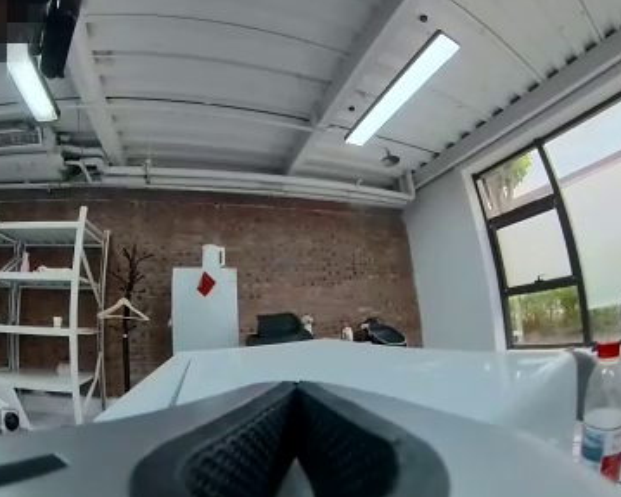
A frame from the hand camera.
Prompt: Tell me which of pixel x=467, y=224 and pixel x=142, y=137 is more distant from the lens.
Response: pixel x=467, y=224

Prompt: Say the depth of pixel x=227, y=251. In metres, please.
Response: 2.62

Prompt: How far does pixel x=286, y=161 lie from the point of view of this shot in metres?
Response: 2.88

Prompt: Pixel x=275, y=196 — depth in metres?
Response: 3.01

